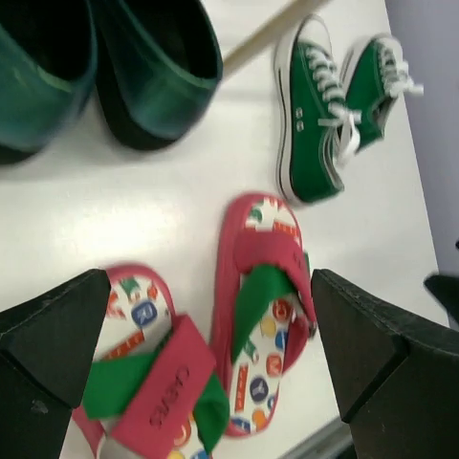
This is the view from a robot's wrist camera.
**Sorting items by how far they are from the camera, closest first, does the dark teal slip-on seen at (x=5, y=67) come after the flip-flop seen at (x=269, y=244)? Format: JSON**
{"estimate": "no"}

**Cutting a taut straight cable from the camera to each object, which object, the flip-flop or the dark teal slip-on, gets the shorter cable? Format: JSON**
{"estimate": "the dark teal slip-on"}

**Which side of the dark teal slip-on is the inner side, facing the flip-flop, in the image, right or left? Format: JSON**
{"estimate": "right"}

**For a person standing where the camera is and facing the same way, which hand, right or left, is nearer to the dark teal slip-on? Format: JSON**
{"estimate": "left"}

